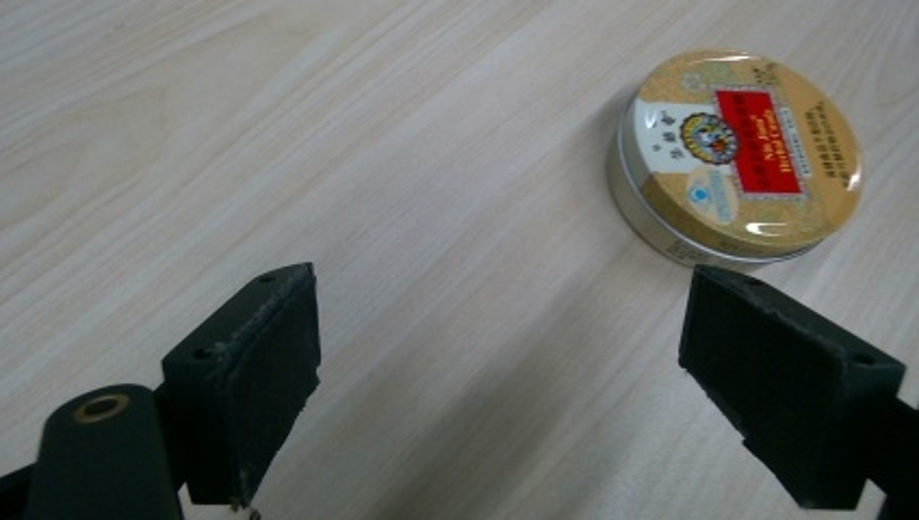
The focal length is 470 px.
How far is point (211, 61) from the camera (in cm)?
16.4
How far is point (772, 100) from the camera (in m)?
0.145
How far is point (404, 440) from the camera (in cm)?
12.6
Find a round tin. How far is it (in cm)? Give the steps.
Location: (735, 167)
Edge pixels: (611, 149), (860, 170)
Size in the image = sqrt((860 - 611)^2 + (170 - 149)^2) = 250 px
Real size: about 7.2 cm
Distance = focal length * real size / size in the image = 470 * 7.2 / 250 = 13.5 cm
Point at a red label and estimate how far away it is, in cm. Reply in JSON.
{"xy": [764, 163], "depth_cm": 13.6}
